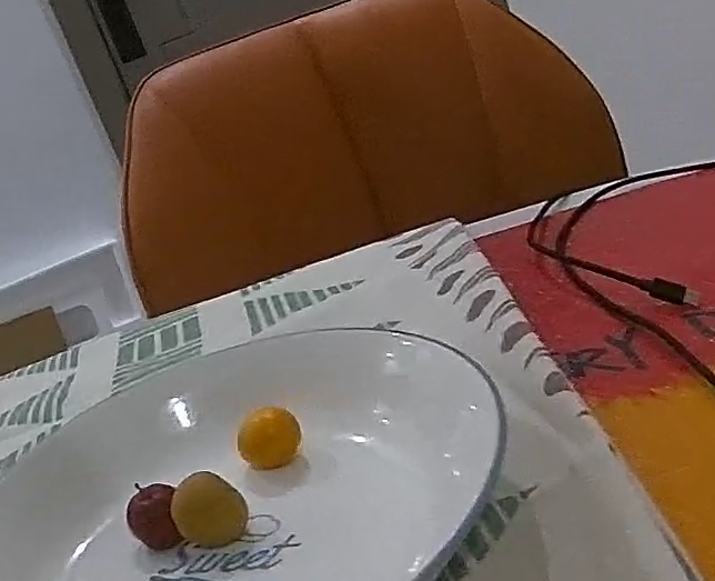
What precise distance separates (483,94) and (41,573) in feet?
2.090

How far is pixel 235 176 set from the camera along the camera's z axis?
755 mm

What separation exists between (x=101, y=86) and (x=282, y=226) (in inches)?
40.35

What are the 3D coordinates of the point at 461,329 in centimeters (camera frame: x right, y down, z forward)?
(4.8, 1.7, 38.1)

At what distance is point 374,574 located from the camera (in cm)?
24.7

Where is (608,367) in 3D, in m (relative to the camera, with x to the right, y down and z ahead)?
(0.108, 0.029, 0.343)

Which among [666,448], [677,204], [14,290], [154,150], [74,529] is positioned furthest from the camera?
[14,290]

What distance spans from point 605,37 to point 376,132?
723mm

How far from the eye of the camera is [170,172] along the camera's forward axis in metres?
0.726

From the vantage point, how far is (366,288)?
0.482 metres

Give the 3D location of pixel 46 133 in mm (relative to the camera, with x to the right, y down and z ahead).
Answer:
(-631, -341, 1625)

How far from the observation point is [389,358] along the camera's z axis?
1.050 feet

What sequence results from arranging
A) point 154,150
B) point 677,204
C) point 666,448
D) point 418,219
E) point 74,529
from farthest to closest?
point 418,219 → point 154,150 → point 677,204 → point 74,529 → point 666,448

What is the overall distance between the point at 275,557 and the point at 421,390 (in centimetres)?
8.0

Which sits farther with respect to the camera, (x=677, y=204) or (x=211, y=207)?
(x=211, y=207)

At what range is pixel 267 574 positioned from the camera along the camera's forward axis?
0.867 feet

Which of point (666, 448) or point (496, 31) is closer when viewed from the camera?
point (666, 448)

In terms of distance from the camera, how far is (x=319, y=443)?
12.66 inches

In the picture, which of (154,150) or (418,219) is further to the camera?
(418,219)

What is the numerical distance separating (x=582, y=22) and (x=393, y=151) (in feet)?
2.515

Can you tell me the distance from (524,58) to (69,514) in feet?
2.035

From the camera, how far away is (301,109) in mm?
791

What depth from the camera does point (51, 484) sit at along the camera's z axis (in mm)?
315
